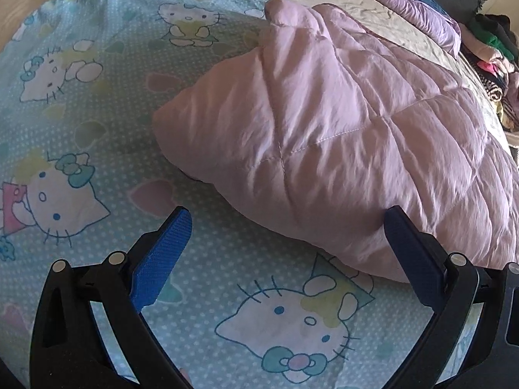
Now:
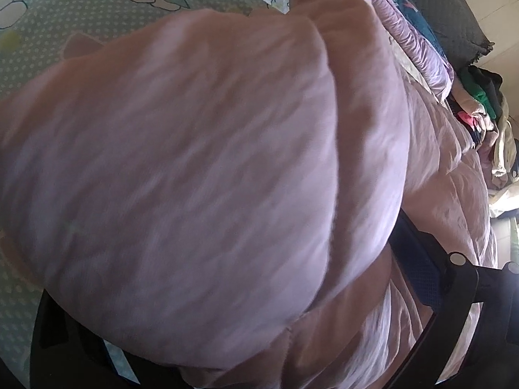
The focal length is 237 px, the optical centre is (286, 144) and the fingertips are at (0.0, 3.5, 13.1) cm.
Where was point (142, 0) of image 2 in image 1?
[185, 44]
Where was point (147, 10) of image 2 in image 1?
[192, 49]
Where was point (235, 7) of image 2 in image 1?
[249, 31]
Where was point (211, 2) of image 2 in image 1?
[231, 32]
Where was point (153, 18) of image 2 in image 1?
[198, 54]
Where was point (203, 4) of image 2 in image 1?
[226, 36]
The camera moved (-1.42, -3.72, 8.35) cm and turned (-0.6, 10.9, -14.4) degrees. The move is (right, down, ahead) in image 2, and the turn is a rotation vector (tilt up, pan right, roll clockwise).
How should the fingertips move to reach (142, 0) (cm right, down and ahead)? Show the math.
Match in image 1: (185, 44)
Lens distortion: too large to triangulate
Depth by eye ~ 14.3 cm
Right of the camera ~ -12.0 cm
Down from the camera ~ -12.0 cm
From the fingertips = (right, down, depth) - fingertips = (-12.0, -12.0, 14.3) - (0.0, 3.5, 13.1) = (-12.0, -15.5, 1.2) cm
Would the fingertips close on that exact spot? no
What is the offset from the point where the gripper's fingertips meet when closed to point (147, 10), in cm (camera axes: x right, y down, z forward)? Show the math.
Match in image 1: (192, 49)
Lens distortion: too large to triangulate
Depth by eye ~ 14.4 cm
Right of the camera ~ -11.2 cm
Down from the camera ~ -10.8 cm
From the fingertips = (right, down, depth) - fingertips = (-11.2, -10.8, 14.4) - (0.0, 3.5, 13.1) = (-11.2, -14.3, 1.3) cm
Would the fingertips close on that exact spot? no
